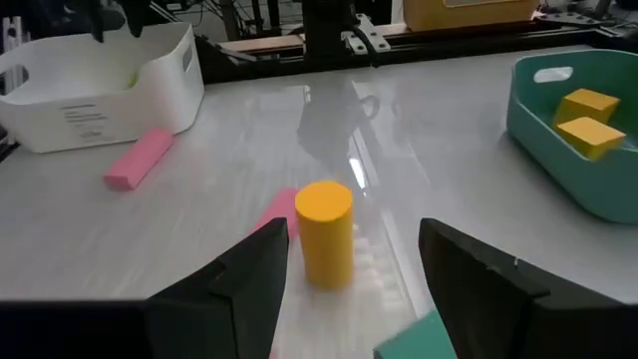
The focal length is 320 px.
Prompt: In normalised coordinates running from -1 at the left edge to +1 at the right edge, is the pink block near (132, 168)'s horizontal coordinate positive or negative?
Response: negative

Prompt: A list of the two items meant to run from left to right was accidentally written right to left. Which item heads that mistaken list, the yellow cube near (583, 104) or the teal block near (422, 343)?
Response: the yellow cube

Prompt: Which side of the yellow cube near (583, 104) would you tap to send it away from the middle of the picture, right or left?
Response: left

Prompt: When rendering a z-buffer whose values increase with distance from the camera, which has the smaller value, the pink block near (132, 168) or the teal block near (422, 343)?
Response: the teal block

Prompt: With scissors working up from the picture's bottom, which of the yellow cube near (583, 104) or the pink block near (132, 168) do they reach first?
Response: the pink block

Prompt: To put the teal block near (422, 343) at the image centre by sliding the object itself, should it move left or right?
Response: left

